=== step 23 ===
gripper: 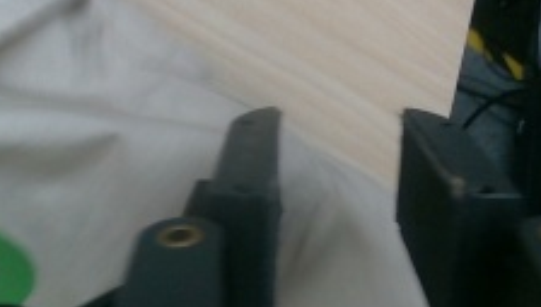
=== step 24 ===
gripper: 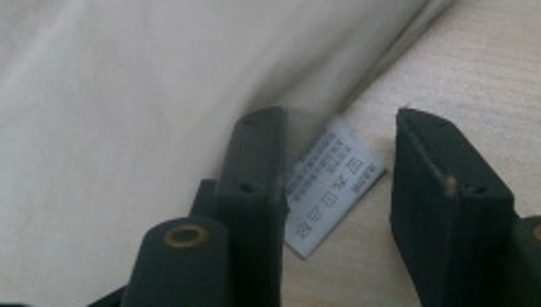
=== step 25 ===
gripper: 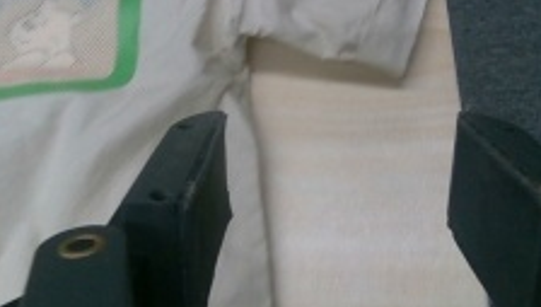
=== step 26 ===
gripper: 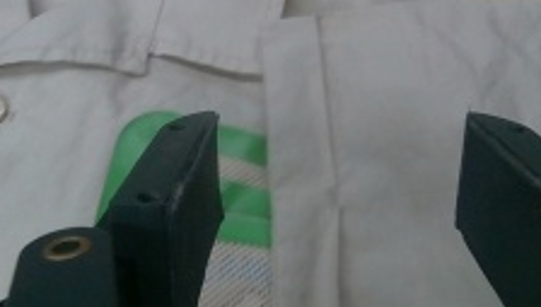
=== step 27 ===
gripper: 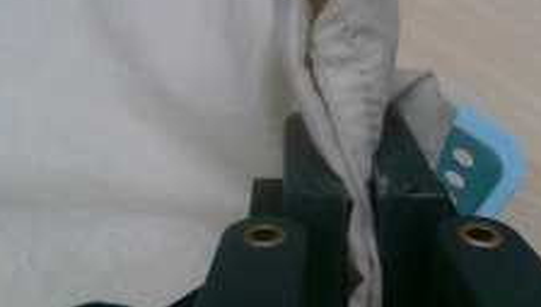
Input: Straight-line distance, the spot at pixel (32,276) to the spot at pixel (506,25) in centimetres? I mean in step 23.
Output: ~144 centimetres
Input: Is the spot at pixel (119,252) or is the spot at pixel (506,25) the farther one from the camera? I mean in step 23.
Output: the spot at pixel (506,25)
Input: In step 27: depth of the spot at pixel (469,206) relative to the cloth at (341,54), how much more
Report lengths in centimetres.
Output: ~13 centimetres
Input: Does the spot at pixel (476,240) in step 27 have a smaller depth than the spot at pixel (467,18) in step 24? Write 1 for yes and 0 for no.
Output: 1
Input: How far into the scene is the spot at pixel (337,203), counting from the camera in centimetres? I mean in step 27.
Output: ~8 centimetres
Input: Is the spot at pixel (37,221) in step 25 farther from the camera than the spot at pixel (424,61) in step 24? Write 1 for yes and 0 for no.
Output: 1
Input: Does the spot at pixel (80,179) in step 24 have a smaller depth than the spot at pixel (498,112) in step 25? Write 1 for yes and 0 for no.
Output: 1
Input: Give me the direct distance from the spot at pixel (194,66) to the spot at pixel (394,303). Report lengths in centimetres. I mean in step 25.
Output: ~12 centimetres
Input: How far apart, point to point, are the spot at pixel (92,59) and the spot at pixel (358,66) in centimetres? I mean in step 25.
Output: ~11 centimetres
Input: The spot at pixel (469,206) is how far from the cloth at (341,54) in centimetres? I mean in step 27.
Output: ~15 centimetres
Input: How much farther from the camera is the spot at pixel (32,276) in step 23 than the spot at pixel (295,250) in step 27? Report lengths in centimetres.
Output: 11 centimetres
